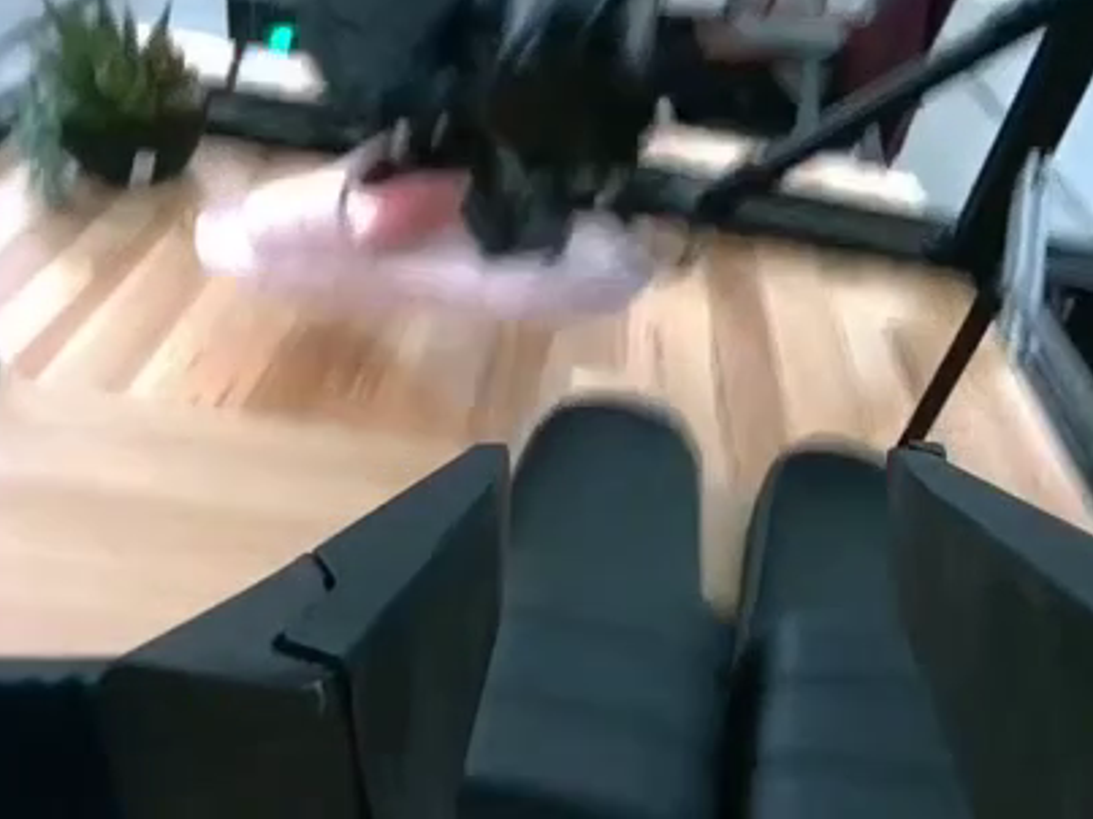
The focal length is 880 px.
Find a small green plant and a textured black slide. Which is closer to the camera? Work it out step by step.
Small green plant: at (112, 85), depth ≈ 54.4 cm
Textured black slide: at (592, 747), depth ≈ 23.8 cm
Compare the depths: 23.8 < 54.4
Answer: textured black slide
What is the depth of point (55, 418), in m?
0.365
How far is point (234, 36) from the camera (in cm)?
207.0
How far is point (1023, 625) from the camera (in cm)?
7.5
